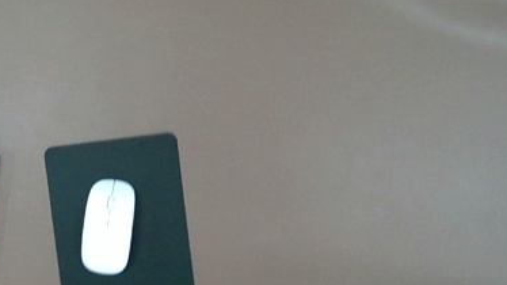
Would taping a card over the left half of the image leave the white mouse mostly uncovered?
no

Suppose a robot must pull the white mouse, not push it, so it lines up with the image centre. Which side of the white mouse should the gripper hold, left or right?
right

